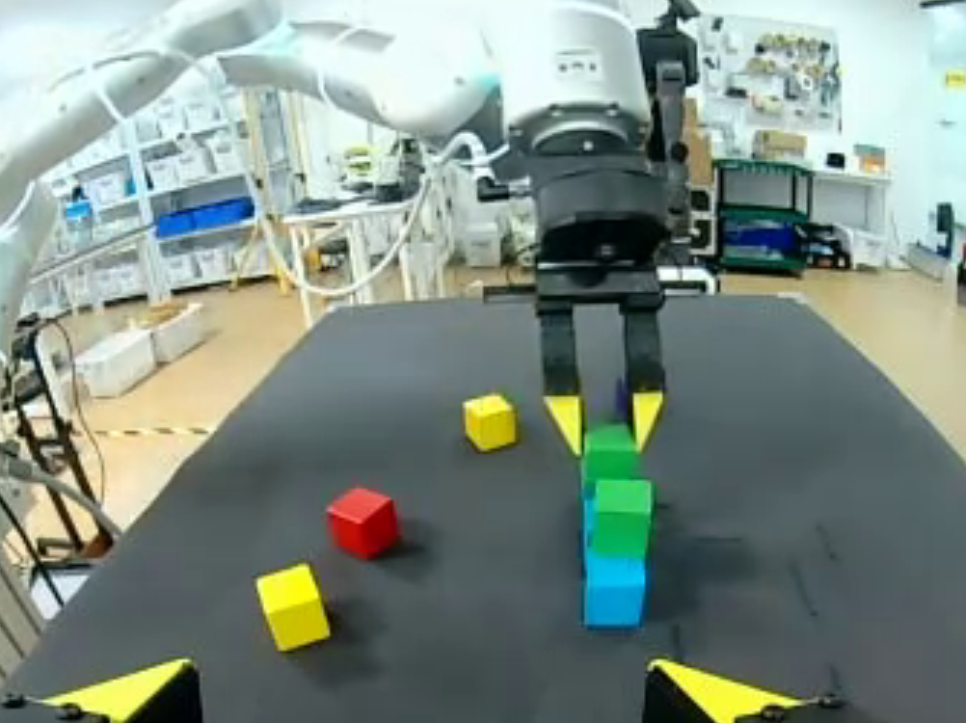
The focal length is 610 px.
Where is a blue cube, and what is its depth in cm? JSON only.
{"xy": [614, 579], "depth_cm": 29.4}
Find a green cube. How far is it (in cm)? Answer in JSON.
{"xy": [620, 504], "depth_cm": 30.0}
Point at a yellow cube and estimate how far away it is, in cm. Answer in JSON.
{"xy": [287, 594], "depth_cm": 31.0}
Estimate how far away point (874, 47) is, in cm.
296.8
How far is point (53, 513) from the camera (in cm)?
184.8
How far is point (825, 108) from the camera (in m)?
3.349
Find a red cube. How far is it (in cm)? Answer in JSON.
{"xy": [362, 522], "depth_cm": 36.5}
